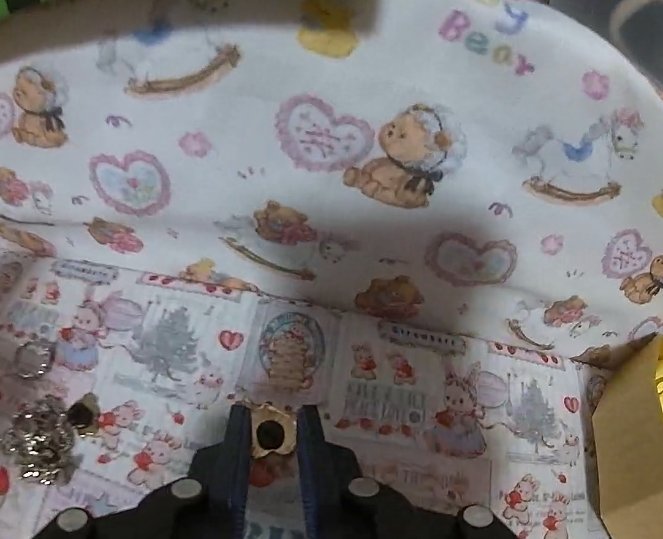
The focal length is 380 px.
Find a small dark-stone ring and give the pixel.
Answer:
(85, 412)

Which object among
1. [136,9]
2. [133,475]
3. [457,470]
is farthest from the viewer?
[457,470]

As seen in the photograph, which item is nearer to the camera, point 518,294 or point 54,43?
point 54,43

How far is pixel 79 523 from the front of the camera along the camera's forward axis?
4.8 centimetres

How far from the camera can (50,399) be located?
0.118 meters

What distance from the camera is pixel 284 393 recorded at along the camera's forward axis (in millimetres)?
141

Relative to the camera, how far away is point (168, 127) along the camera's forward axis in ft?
0.350

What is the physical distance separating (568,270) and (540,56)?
0.282 feet

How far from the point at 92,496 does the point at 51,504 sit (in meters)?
0.019

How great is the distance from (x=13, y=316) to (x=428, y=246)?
0.197m

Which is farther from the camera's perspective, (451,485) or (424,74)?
(451,485)

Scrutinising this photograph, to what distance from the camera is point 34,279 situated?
0.156 meters

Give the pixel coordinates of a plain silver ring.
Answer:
(35, 357)

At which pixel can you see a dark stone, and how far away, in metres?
(270, 435), 0.127 metres

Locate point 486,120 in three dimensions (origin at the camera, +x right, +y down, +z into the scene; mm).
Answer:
(46, -44, 96)

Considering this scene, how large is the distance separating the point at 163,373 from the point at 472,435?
0.133m

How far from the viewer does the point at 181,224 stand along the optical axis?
0.140 m

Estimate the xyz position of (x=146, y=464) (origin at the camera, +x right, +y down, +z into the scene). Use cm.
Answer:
(-6.7, 7.1, 11.2)

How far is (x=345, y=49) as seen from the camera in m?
0.087

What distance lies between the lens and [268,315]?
0.534 feet
